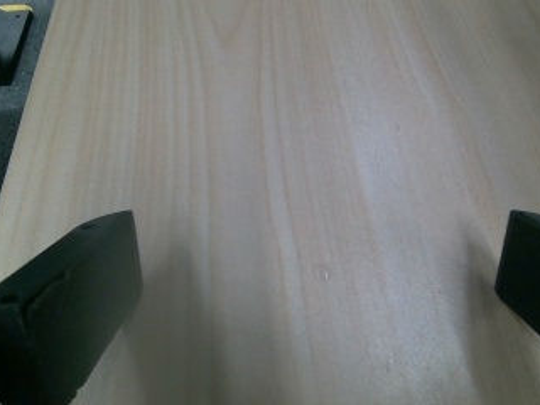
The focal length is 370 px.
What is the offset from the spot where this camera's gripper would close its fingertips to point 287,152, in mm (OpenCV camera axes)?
(-8, -24, 2)

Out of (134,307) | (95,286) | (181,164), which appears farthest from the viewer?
(181,164)

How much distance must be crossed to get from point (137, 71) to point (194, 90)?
0.076ft

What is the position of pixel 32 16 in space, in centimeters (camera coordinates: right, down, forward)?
(-72.3, -57.0, 113.9)

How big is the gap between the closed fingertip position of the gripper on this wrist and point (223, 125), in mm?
45

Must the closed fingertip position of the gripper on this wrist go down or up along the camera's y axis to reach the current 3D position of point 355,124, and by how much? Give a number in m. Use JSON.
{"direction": "up", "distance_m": 0.034}

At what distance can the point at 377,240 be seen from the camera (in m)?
0.100

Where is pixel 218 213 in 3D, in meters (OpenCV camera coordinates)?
(-0.015, 0.003, 0.105)

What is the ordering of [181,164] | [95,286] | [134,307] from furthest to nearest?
[181,164]
[134,307]
[95,286]

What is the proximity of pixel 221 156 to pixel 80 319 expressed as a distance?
0.064 meters

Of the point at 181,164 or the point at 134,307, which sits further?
the point at 181,164

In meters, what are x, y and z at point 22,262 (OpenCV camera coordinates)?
(-0.066, 0.016, 0.100)

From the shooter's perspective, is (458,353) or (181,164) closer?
(458,353)

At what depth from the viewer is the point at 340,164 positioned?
11.2 cm

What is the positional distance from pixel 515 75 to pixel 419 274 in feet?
0.285

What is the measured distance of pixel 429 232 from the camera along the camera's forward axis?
101mm

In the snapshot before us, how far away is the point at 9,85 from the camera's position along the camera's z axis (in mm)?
998

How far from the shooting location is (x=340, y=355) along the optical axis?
8.7 centimetres

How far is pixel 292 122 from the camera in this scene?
0.392 ft

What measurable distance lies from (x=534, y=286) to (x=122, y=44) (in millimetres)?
149

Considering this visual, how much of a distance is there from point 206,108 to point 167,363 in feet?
0.257

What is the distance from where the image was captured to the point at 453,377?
0.275ft

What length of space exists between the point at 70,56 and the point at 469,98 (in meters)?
0.144

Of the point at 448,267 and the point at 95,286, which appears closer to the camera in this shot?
the point at 95,286

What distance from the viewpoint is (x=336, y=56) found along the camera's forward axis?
0.437ft

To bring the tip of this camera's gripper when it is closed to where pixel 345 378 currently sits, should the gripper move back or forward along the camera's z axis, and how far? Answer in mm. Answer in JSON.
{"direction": "back", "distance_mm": 27}

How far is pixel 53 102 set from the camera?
0.127 meters
